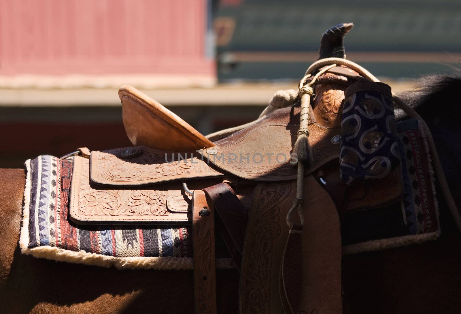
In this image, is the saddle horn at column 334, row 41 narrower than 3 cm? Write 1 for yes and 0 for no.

0

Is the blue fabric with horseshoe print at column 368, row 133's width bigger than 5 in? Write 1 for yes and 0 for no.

0

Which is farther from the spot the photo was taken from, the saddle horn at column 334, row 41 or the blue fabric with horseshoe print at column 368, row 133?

the saddle horn

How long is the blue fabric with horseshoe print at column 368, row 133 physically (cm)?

16.8 cm

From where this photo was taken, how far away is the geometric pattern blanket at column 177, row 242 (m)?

1.022 m

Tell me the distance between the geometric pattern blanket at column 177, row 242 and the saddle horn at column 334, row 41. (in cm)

53.9 cm

